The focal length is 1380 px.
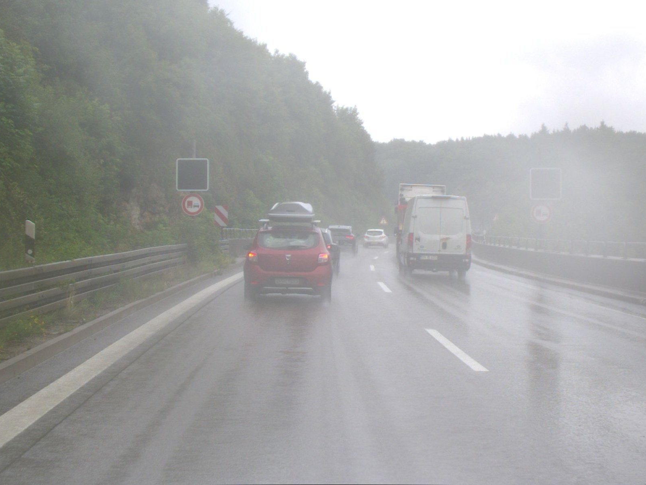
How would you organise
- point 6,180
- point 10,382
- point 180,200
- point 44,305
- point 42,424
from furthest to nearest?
point 180,200 > point 6,180 > point 44,305 > point 10,382 > point 42,424

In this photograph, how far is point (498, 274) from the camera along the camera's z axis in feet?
158

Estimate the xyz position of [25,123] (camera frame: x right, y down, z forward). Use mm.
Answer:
(-7020, -2782, 32623)

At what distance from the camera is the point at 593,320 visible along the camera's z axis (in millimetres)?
47496

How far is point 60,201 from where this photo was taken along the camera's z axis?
107 feet

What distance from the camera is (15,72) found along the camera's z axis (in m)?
32.9

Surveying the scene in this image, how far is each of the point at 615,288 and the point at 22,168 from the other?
23.3 metres

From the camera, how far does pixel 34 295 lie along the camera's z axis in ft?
60.2

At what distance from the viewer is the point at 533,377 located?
47.8 meters

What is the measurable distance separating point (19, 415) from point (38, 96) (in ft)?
76.3

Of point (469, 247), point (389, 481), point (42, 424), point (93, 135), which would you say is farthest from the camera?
point (469, 247)

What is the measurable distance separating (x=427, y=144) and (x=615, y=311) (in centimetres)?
861

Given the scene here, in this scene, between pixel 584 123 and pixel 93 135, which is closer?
pixel 93 135

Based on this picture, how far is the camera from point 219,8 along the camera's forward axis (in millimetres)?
46164

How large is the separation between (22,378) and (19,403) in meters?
1.13

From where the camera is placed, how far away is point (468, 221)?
136 feet

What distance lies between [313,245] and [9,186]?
6.38m

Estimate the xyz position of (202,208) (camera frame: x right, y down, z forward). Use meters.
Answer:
(-4.07, -1.14, 46.79)

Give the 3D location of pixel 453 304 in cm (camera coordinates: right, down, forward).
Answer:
(455, 216, 4833)

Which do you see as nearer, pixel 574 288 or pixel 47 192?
pixel 47 192

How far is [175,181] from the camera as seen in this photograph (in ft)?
152

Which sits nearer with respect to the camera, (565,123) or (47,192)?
(47,192)

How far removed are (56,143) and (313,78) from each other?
12.6 metres
